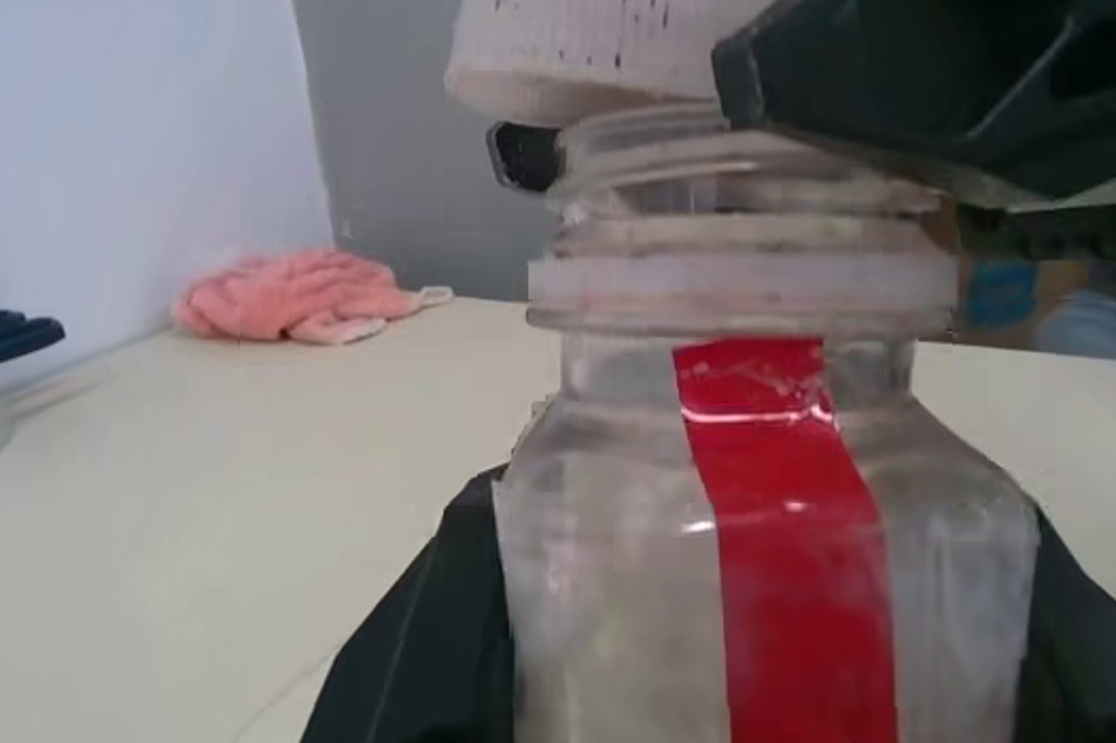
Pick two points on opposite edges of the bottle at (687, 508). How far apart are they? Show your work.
True size ≈ 4.3 cm
Opposite edges: (497, 508), (1030, 508)
Size in pixels = 1030 - 497 = 533 px
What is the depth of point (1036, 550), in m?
0.068
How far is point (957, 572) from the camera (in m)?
0.060
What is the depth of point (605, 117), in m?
0.068
